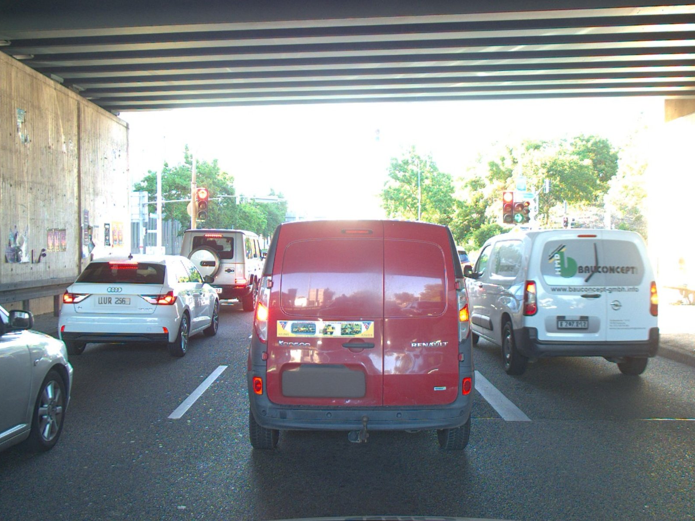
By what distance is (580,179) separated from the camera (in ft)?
225

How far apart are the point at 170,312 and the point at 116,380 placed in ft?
5.17

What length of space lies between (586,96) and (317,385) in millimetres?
15241

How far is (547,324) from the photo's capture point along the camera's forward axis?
8178 millimetres

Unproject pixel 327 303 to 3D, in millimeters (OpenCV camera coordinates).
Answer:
(-141, 296, 5069)

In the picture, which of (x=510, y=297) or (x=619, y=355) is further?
(x=510, y=297)

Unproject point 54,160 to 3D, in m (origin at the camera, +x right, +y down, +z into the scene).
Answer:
(-6.22, -2.03, 15.06)

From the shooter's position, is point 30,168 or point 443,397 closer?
point 443,397

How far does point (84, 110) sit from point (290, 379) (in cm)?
1377

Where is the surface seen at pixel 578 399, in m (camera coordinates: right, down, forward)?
(2.48, 1.42, 7.45)

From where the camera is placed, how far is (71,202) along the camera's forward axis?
1600 cm

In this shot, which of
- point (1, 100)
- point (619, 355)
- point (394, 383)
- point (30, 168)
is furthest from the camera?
point (30, 168)

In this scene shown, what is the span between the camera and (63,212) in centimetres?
1551

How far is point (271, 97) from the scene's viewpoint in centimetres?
1809

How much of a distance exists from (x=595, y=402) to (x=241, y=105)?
14154 millimetres

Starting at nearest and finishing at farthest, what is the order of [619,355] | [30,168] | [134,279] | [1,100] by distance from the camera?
[619,355] < [134,279] < [1,100] < [30,168]

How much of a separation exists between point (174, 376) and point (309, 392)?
4.19 m

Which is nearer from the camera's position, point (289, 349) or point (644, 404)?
point (289, 349)

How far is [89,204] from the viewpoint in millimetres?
17090

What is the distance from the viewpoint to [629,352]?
26.4 feet

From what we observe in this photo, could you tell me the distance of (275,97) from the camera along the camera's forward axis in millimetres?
18088

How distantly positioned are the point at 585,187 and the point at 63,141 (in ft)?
204

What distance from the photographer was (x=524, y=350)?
8553 millimetres
